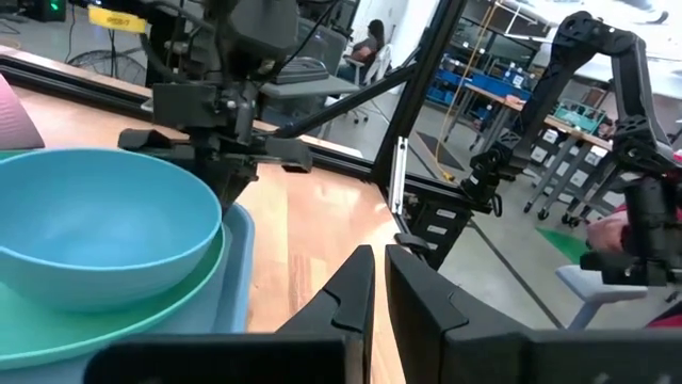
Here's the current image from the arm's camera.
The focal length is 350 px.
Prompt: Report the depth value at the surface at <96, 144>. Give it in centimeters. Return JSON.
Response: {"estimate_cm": 47.2}

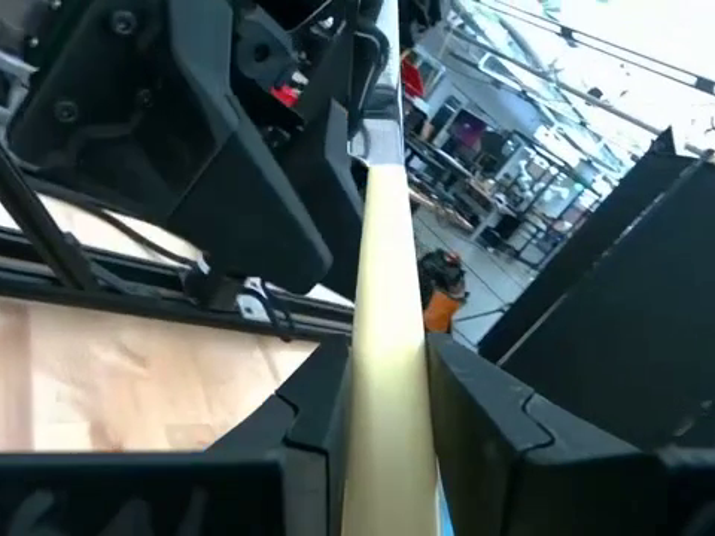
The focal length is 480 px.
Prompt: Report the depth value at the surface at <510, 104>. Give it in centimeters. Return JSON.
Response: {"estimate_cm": 477.7}

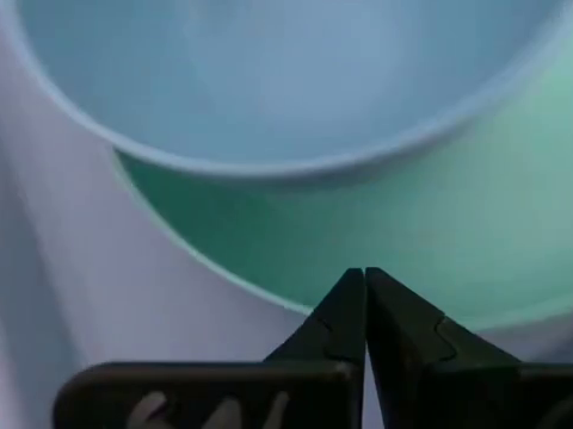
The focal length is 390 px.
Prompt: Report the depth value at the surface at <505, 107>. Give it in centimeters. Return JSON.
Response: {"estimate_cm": 15.2}

